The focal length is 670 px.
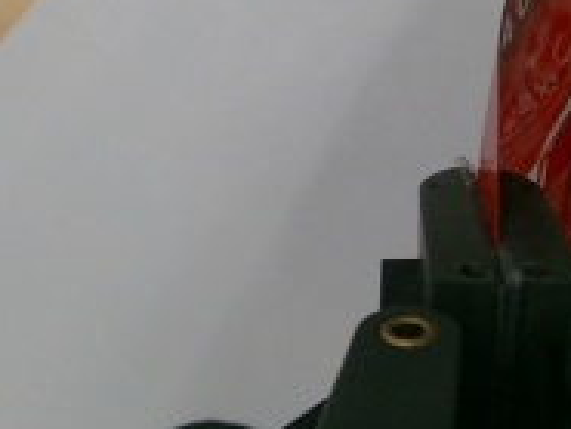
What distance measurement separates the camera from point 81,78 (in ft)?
1.19

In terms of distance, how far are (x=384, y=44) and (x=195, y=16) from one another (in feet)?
0.35

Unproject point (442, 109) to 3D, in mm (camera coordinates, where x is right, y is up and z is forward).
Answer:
(66, 44, 274)

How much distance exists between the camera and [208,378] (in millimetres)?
258

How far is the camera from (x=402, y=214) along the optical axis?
258mm

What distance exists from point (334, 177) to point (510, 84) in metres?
0.17

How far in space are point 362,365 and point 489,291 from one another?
0.02m

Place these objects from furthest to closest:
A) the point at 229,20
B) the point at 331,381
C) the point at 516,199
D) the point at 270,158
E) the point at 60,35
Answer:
the point at 60,35
the point at 229,20
the point at 270,158
the point at 331,381
the point at 516,199

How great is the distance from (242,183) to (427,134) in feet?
0.27

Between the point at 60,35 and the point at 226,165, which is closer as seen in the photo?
the point at 226,165

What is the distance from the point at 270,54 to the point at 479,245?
0.828ft

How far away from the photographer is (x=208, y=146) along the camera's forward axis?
0.31m

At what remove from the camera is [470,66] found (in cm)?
27.8

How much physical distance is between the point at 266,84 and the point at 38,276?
12.9 cm

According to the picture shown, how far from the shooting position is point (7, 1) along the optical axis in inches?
17.86

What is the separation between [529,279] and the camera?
0.253 feet

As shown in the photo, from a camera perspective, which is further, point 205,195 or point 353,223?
point 205,195

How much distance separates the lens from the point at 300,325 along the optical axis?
254 millimetres

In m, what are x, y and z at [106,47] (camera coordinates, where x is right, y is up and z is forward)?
(-0.092, 0.088, 0.369)

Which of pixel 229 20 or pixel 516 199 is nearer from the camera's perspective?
pixel 516 199

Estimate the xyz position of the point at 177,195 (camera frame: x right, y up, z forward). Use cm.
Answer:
(-4.5, 0.8, 30.4)

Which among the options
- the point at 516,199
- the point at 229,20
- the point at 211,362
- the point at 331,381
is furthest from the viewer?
the point at 229,20

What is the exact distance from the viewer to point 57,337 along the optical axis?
0.960 ft
